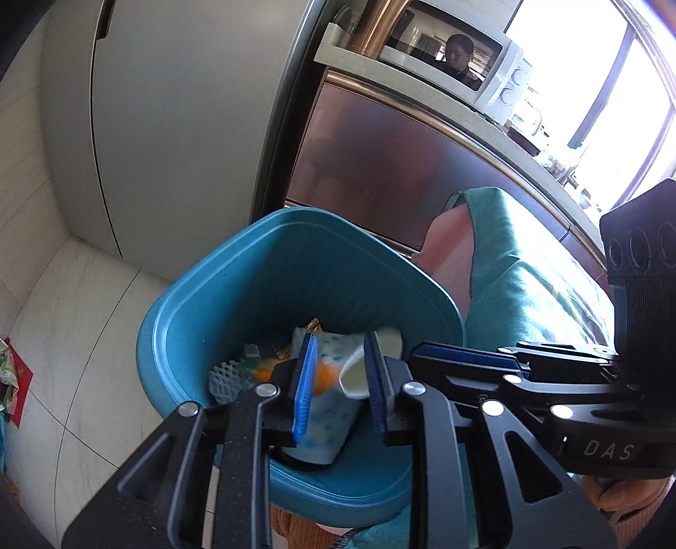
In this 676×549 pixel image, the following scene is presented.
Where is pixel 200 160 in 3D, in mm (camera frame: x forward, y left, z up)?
(425, 277, 223)

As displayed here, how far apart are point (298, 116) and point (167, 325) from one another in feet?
1.576

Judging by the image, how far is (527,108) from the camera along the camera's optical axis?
2.028 ft

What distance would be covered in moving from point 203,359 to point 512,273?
279 mm

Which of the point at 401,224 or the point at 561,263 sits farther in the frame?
the point at 401,224

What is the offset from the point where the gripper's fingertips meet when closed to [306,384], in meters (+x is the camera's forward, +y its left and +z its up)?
(-0.044, 0.012, -0.005)

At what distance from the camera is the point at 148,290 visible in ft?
2.281

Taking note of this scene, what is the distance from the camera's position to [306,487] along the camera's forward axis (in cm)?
9.8

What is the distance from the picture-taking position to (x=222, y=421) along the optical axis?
0.066m

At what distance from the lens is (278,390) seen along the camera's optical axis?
0.076 meters

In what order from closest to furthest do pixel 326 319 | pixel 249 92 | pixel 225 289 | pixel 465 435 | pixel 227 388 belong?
1. pixel 465 435
2. pixel 225 289
3. pixel 227 388
4. pixel 326 319
5. pixel 249 92

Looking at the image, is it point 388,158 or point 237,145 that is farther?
point 388,158

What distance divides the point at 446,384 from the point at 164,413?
0.126 metres

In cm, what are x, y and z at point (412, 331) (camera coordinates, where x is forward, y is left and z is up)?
(23.1, -6.7, -5.4)

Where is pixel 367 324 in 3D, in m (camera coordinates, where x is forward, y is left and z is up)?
(0.257, -0.028, -0.052)

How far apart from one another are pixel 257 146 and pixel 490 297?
423mm

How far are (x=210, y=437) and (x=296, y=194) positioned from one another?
576mm

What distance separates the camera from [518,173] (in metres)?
0.443

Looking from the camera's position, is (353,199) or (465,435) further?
(353,199)

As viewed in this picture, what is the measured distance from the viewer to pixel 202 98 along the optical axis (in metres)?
0.333

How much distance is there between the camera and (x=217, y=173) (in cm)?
44.7

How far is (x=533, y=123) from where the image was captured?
2.092ft

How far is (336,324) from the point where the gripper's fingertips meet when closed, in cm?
14.5

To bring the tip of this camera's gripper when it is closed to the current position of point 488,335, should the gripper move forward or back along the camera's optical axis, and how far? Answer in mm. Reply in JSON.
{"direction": "forward", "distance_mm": 37}

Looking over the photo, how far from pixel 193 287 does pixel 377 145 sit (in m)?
0.451

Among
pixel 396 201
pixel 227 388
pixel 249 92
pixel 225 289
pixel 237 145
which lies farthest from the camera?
pixel 396 201

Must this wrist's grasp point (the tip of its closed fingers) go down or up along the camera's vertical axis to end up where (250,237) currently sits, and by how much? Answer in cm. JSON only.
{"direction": "up", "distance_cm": 6.0}
